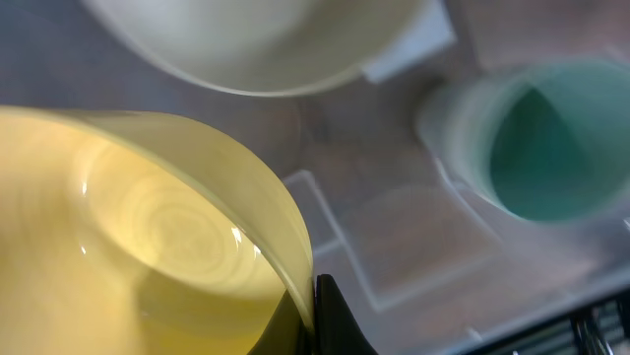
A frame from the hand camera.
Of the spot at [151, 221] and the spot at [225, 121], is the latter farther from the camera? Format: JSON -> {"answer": true}
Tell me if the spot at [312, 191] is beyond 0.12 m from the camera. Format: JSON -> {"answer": true}
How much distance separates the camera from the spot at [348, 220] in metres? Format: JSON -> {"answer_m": 0.289}
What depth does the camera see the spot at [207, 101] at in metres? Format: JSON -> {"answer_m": 0.254}
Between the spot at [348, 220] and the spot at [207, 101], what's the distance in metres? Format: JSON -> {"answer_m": 0.157}
